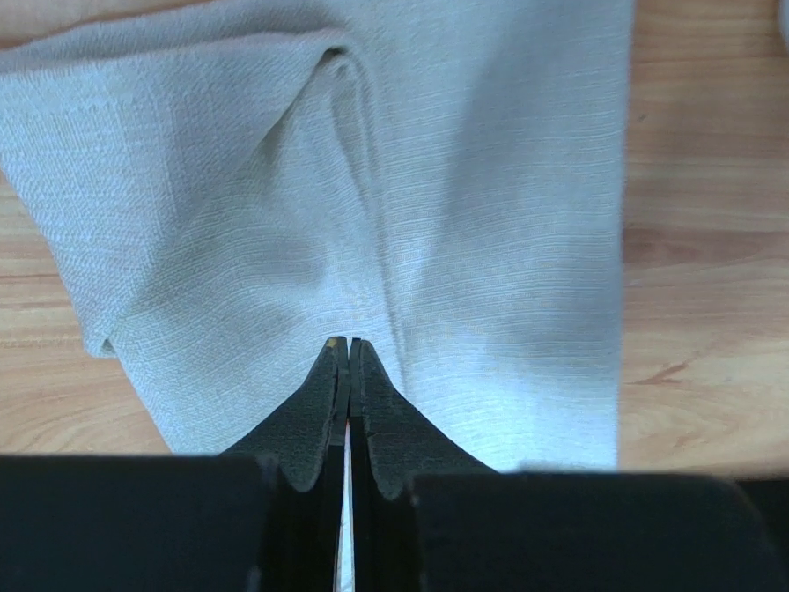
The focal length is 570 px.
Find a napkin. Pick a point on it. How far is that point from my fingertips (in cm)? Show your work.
Where the fingertips would meet: pixel (349, 354), depth ≈ 14.9 cm
Napkin: pixel (496, 196), depth ≈ 18.0 cm
Forward = object depth - fingertip depth = 18.0 - 14.9 = 3.1 cm
Right of the fingertips ≈ 4.6 cm
Down from the fingertips ≈ -4.6 cm
Straight-line distance = √(forward² + right² + down²) = √(3.1² + 4.6² + (-4.6)²) = 7.2 cm
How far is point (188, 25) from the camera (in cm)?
13.6
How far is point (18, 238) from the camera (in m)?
0.156
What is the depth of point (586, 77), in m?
0.165
